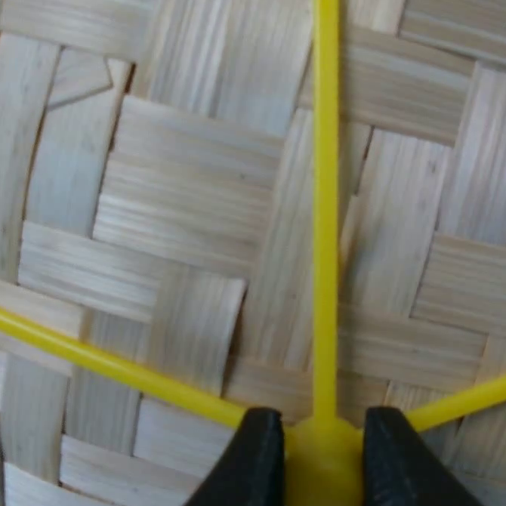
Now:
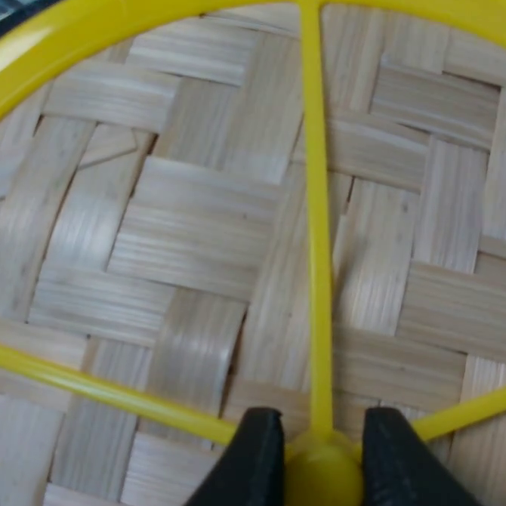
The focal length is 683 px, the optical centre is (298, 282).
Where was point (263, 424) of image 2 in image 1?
on the gripper
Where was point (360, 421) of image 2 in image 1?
moved
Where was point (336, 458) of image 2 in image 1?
moved
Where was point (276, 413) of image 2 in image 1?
on the gripper
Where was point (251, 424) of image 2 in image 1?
on the gripper
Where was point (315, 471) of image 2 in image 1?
moved
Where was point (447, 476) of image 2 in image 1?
on the gripper
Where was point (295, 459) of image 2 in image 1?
on the gripper
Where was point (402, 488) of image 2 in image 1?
on the gripper
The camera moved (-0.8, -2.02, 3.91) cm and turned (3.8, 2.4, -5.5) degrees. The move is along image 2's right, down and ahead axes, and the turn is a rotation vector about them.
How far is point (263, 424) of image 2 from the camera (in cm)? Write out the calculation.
Match in image 1: it moves with the camera, so can't triangulate
Estimated depth ~ 10.7 cm
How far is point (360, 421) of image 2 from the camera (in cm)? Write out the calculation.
Match in image 1: it moved, so can't triangulate
Estimated depth ~ 12.4 cm
